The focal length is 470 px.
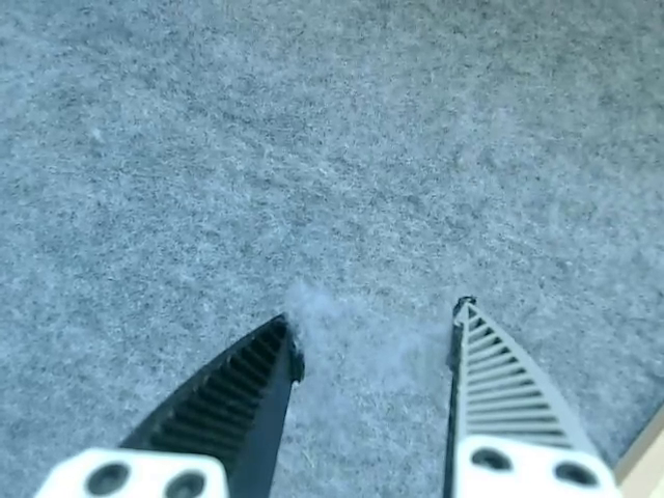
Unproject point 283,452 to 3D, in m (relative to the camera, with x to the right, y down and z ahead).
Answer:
(-0.016, 0.069, 0.159)

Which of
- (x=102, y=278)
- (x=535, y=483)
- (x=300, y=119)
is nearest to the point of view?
(x=535, y=483)

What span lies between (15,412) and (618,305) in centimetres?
21.9

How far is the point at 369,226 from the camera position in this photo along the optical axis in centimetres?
18.1

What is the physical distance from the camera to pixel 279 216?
180mm

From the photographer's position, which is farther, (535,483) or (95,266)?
(95,266)

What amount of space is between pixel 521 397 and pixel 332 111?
0.459ft

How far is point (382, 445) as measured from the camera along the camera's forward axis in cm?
16.2

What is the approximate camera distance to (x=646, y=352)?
0.176m

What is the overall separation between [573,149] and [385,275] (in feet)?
0.317

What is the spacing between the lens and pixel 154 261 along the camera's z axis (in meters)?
0.173

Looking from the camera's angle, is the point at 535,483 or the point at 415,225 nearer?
the point at 535,483

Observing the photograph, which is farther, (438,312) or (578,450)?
(438,312)

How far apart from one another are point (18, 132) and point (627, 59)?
257 millimetres

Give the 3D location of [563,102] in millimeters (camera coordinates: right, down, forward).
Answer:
(99, -62, 201)

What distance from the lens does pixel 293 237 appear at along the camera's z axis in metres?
0.178

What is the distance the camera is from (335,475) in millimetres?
158

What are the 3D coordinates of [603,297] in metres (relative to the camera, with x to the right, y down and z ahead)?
(0.104, 0.019, 0.180)

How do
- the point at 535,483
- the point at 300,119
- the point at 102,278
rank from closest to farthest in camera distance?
the point at 535,483 < the point at 102,278 < the point at 300,119

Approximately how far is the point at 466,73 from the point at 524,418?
16.2 cm

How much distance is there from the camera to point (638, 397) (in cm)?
17.1

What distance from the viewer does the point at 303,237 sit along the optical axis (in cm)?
17.8

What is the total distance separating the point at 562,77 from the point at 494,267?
3.65 inches
